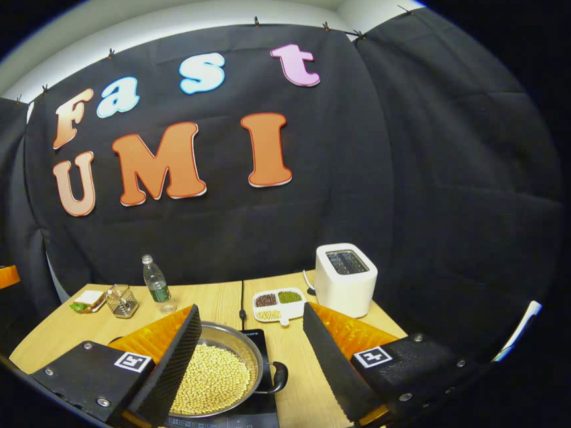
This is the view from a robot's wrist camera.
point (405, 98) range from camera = 67.5 cm
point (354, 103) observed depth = 80.4 cm
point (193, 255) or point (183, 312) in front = point (183, 312)
